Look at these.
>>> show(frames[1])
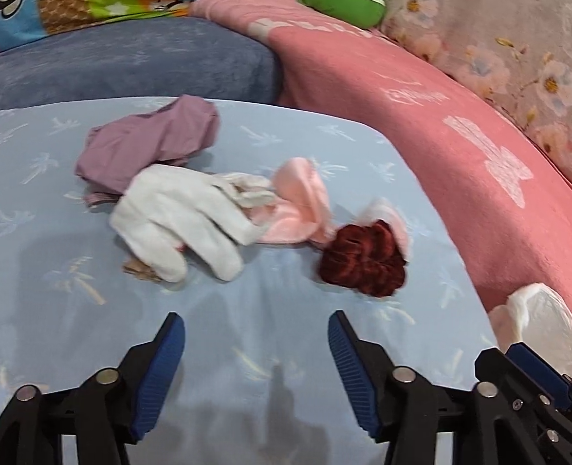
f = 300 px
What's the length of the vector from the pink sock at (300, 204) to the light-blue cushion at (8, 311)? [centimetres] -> 25.6 centimeters
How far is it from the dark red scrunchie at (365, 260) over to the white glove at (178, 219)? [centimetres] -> 14.4 centimeters
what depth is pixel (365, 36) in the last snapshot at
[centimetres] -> 79.5 centimeters
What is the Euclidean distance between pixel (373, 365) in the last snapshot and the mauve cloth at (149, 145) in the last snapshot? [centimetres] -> 20.1 centimeters
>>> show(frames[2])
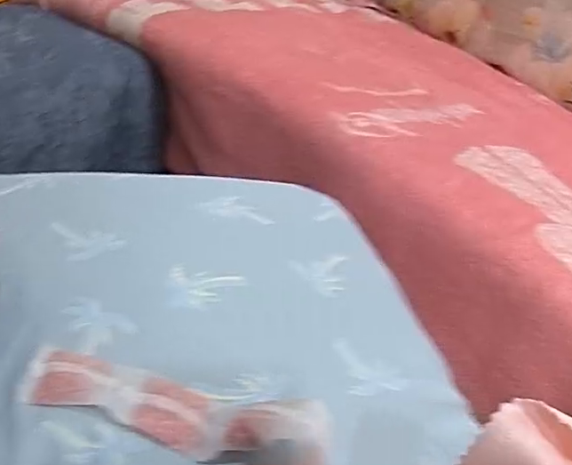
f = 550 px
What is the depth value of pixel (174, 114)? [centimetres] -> 71.8 centimeters
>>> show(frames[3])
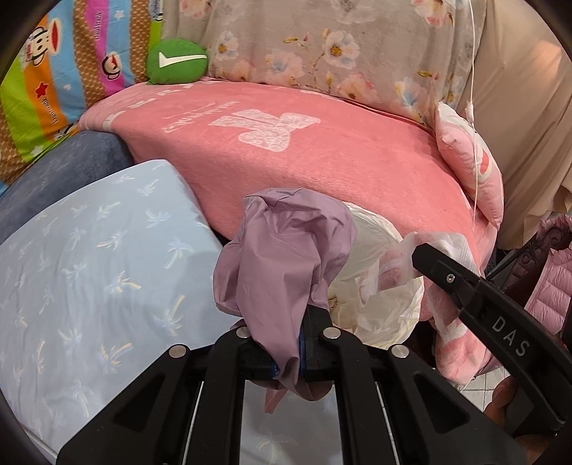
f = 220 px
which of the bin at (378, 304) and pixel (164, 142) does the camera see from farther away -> pixel (164, 142)
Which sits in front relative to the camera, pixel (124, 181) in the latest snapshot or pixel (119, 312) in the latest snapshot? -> pixel (119, 312) in the latest snapshot
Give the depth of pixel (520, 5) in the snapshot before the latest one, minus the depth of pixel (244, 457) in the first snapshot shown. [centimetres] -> 81.7 centimeters
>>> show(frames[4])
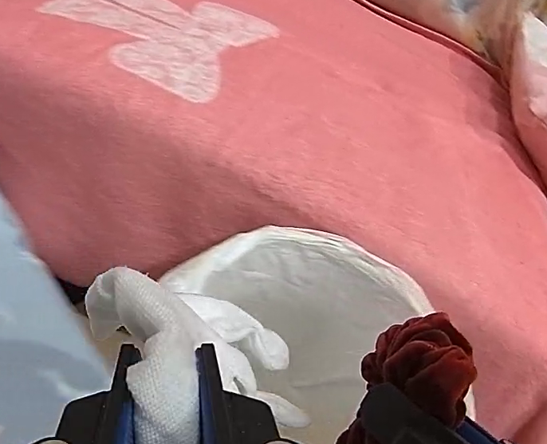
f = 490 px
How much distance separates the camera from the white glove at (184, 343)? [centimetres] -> 11.5 centimeters
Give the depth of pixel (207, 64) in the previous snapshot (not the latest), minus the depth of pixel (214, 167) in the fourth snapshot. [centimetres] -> 47.8 centimeters
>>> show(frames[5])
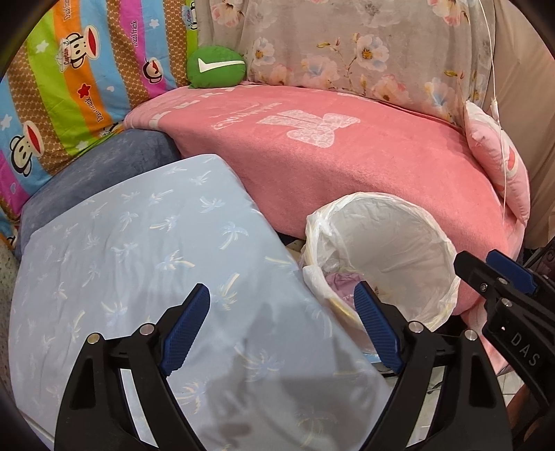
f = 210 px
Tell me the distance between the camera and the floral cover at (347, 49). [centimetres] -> 65.7 centimeters
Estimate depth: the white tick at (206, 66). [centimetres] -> 88.9 centimeters
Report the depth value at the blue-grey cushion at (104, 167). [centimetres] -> 51.5 centimeters
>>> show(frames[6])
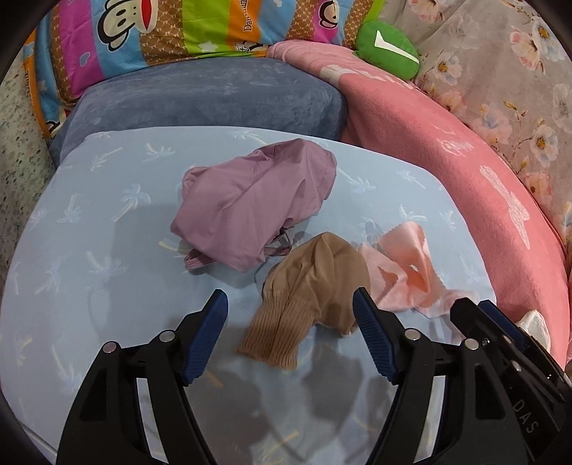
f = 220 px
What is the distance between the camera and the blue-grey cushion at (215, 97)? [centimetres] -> 35.6 centimeters
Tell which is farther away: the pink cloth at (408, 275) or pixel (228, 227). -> the pink cloth at (408, 275)
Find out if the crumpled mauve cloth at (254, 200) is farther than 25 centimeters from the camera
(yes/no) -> no
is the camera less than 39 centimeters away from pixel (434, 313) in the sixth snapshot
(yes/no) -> yes
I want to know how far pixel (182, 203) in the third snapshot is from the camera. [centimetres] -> 33.3 centimeters
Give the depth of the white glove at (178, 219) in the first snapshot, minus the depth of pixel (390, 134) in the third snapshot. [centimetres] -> -39.9 centimeters
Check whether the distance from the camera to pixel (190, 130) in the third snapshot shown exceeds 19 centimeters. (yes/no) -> yes
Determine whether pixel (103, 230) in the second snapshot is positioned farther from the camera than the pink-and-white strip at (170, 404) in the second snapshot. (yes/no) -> yes
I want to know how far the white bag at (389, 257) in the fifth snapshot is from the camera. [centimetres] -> 40.5 centimeters
